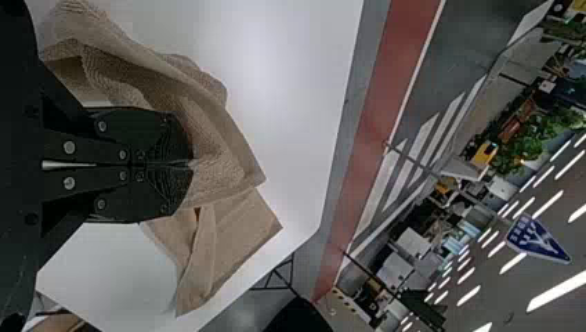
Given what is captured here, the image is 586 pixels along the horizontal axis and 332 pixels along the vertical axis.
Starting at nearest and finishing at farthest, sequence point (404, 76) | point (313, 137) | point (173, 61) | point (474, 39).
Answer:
point (173, 61) → point (313, 137) → point (404, 76) → point (474, 39)

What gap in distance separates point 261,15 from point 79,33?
214 millimetres

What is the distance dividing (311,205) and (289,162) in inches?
10.62

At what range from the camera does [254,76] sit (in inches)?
17.10

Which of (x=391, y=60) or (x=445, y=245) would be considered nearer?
(x=391, y=60)

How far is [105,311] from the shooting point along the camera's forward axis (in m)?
0.501

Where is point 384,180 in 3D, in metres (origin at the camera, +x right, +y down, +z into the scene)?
(1.422, 0.243, 4.648)

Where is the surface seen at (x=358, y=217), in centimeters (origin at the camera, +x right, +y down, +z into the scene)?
(106.3, 86.3, 487.4)

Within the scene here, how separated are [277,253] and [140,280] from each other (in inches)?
17.73

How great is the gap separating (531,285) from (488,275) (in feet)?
7.384

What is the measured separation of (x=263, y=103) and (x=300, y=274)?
13.956ft

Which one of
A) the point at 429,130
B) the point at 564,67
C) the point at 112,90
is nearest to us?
the point at 112,90

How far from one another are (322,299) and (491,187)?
7899mm

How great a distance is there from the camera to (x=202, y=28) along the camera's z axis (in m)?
0.337

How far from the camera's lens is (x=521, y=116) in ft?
32.869

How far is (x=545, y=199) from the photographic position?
821.8cm

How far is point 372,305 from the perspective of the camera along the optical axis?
9386mm

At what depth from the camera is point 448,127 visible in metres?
5.837

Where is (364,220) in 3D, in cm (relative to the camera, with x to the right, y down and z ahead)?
(124.4, 97.9, 525.6)

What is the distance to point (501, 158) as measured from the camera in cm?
907.6

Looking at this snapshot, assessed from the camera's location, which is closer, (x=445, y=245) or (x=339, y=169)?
(x=339, y=169)

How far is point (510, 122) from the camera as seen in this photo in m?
9.678
